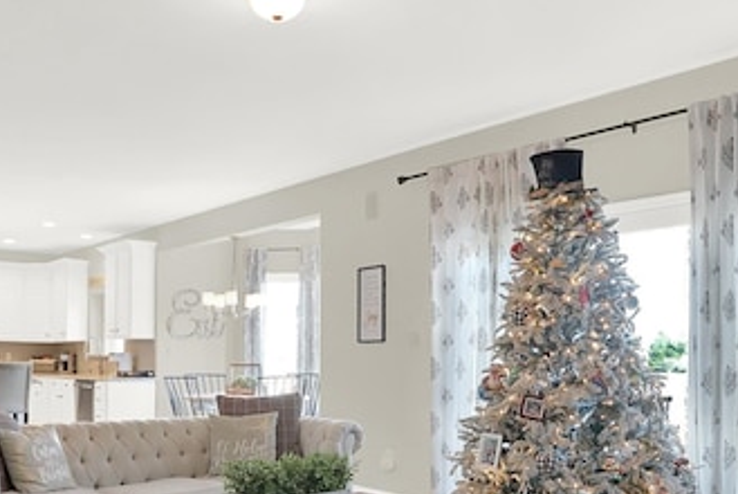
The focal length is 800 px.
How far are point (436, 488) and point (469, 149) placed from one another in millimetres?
2399

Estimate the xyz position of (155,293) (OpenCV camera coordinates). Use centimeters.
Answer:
(-258, 56, 947)

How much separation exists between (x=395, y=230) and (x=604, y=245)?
7.38 ft

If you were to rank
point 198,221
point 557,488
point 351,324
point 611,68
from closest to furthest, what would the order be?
point 557,488 < point 611,68 < point 351,324 < point 198,221

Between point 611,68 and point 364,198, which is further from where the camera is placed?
point 364,198

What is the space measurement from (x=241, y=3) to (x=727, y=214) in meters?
2.70

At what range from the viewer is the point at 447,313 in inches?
226

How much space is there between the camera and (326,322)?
6.85 metres

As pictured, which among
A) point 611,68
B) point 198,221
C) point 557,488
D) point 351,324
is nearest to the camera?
point 557,488

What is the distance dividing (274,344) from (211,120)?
4.53 m

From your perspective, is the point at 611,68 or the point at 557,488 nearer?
the point at 557,488

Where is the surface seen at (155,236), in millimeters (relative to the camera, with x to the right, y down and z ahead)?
(-2593, -121, 9556)

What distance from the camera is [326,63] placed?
4489mm

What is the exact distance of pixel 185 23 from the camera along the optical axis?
12.6 feet

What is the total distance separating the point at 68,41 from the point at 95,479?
2351 mm

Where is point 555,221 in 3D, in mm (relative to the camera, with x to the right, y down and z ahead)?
(955, -121, 4357)

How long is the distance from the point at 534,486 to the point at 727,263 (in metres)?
1.54

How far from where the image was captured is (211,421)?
4869 millimetres

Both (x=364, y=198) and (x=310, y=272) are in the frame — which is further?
(x=310, y=272)

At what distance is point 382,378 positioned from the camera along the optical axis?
6.28m

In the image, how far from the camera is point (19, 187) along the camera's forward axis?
7175mm

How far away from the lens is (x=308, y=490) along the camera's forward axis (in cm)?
313

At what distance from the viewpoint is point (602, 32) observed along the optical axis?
4.22m
